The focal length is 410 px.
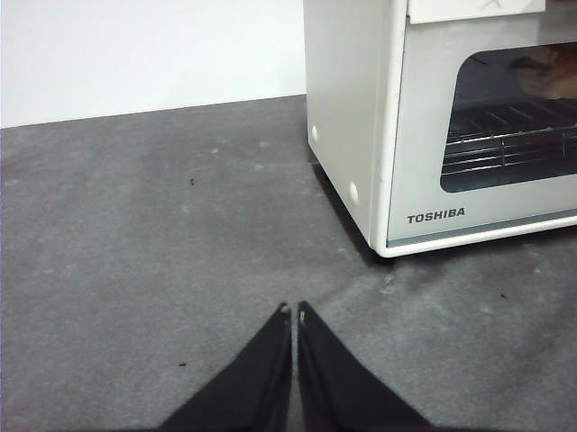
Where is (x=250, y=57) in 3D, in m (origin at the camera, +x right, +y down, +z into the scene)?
(-0.073, -0.256, 0.658)

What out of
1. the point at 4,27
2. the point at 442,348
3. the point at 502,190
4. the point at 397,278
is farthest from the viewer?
the point at 4,27

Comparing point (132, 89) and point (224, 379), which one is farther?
point (132, 89)

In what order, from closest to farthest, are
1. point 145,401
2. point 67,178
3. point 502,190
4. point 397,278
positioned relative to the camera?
1. point 145,401
2. point 502,190
3. point 397,278
4. point 67,178

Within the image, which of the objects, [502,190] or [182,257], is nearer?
[502,190]

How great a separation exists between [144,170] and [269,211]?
0.187 m

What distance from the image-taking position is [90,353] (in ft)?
0.866

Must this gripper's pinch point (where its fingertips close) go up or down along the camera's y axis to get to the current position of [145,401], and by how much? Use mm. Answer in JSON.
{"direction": "down", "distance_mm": 75}

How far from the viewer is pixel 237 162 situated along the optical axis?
49.6cm

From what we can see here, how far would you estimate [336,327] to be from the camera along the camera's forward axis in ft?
0.891

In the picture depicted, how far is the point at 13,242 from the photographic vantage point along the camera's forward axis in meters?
0.377

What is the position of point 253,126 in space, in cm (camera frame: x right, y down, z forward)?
(-6.1, -13.2, 59.6)

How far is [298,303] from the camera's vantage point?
0.292m

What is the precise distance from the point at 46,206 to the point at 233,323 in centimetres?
27.8

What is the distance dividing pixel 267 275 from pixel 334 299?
0.190 feet

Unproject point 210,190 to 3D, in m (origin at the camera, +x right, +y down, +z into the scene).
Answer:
(-0.092, -0.028, 0.442)

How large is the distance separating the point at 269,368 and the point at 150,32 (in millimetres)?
646

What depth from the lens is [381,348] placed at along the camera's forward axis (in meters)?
0.255

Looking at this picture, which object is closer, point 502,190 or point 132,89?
point 502,190

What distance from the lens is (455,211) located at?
0.282 metres

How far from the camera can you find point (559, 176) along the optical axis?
0.938 ft

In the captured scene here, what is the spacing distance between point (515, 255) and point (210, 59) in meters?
0.526

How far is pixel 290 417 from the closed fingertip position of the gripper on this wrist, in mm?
127

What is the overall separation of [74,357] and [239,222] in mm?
173

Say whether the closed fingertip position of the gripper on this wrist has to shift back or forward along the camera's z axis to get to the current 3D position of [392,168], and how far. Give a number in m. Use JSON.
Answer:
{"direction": "forward", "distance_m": 0.129}

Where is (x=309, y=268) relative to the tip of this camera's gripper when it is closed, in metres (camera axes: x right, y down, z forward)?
(0.010, 0.012, 0.200)

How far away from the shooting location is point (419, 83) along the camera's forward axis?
0.224m
